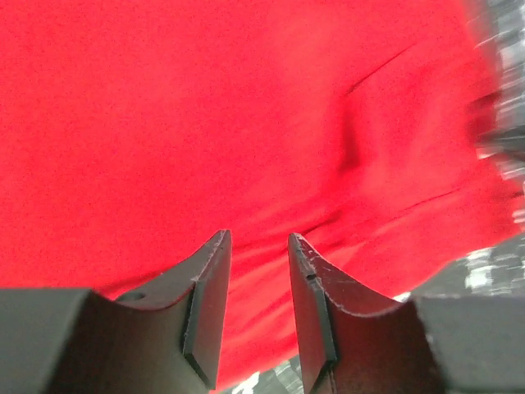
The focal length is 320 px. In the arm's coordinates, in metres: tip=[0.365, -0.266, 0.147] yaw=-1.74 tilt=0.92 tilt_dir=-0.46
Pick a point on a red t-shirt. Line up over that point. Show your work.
Red t-shirt: at (165, 123)
Spot straight below the gripper: (205, 222)
Gap right in the picture ~ -0.034 m
Gap up in the picture ~ 0.081 m
Picture right, in the arm's axes = (cos(yaw), sin(yaw)) = (cos(-1.74), sin(-1.74)) = (-0.168, -0.986)
Picture up, in the arm's axes = (-sin(yaw), cos(yaw)) = (0.986, -0.168)
Move = gap right * picture right + gap up * picture up = -0.034 * (-0.168, -0.986) + 0.081 * (0.986, -0.168) = (0.086, 0.020) m
Target = tip + move = (0.365, -0.266) + (0.086, 0.020) = (0.451, -0.246) m
Distance to move = sqrt(0.086**2 + 0.020**2) = 0.088 m
Already lined up (within 0.02 m)? 0.088 >= 0.02, so no
